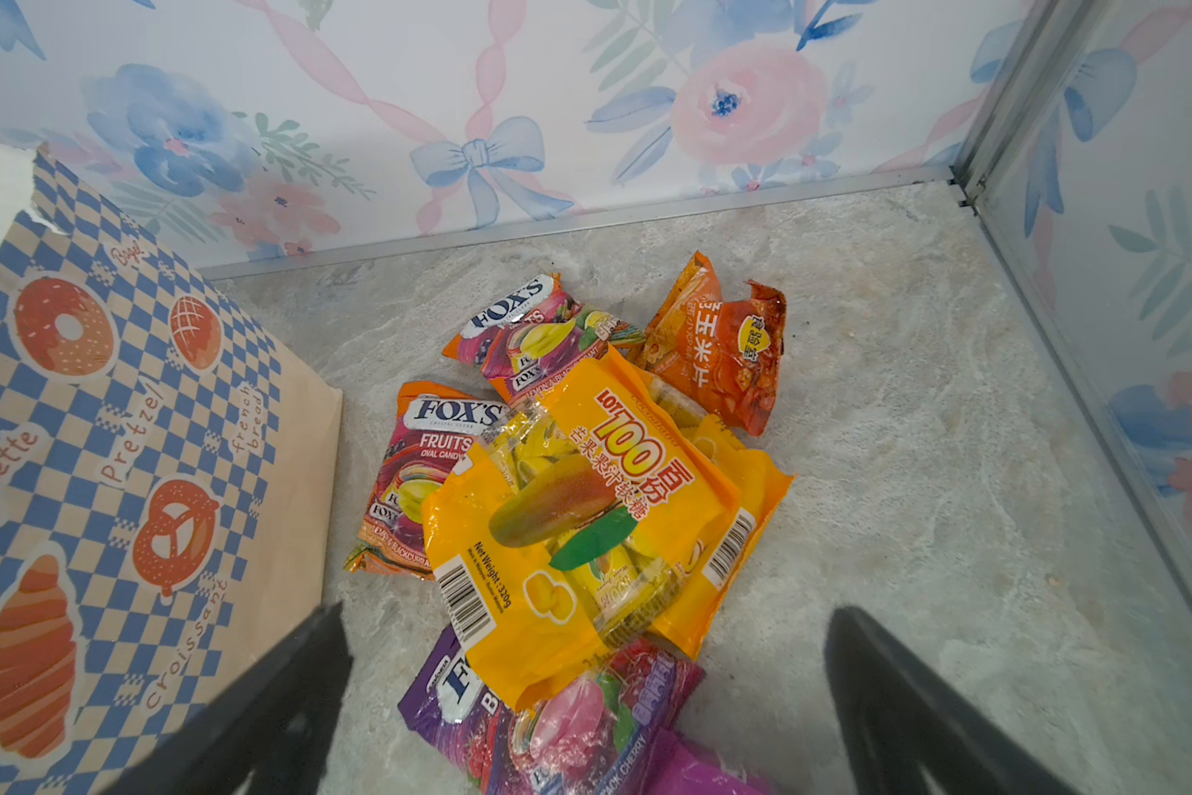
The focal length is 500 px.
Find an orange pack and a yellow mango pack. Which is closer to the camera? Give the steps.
Orange pack: pixel (713, 347), depth ≈ 37.1 cm
Yellow mango pack: pixel (574, 518), depth ≈ 29.9 cm
Comparison: 29.9 < 37.1
Closer to the camera: yellow mango pack
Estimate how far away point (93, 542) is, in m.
0.225
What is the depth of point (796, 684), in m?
0.317
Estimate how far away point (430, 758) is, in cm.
32.9
